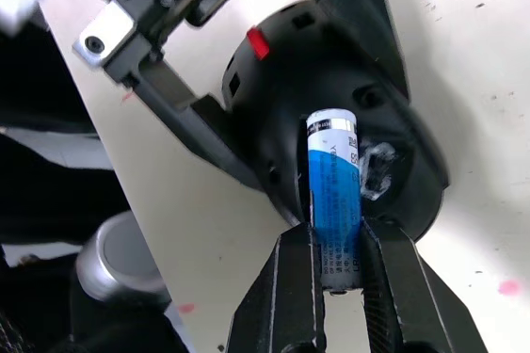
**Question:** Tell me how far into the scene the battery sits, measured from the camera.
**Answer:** 9.9cm

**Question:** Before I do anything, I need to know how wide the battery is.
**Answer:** 1.3cm

